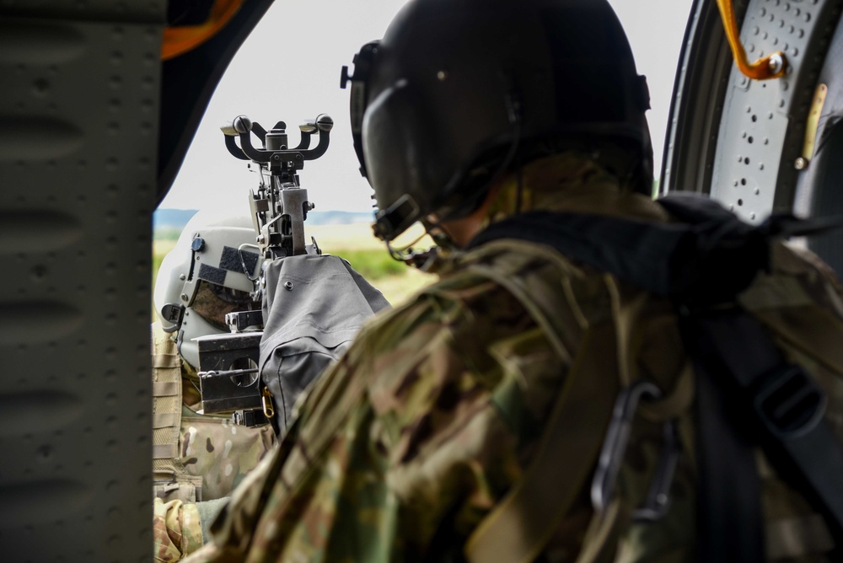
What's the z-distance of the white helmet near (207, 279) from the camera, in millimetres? 2409
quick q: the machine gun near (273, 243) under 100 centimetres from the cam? No.
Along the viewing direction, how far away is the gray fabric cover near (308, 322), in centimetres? 185.1
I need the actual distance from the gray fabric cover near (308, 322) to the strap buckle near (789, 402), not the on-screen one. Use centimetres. 88.8
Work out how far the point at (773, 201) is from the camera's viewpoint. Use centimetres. 169.3
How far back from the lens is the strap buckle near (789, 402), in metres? 1.091
